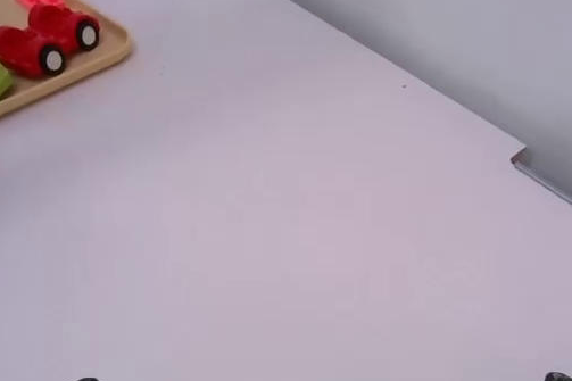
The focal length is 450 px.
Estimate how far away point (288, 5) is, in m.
0.518
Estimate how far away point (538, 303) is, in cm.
28.9
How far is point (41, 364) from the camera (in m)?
0.257
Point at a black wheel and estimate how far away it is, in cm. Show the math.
Position in the image: (88, 33)
Edge pixels: (87, 19), (87, 50)
Size in the image = 50 - 19 = 31 px
Actual size ~ 2.9 cm
Distance from the camera = focal length * actual size / size in the image = 450 * 2.9 / 31 = 42.1 cm
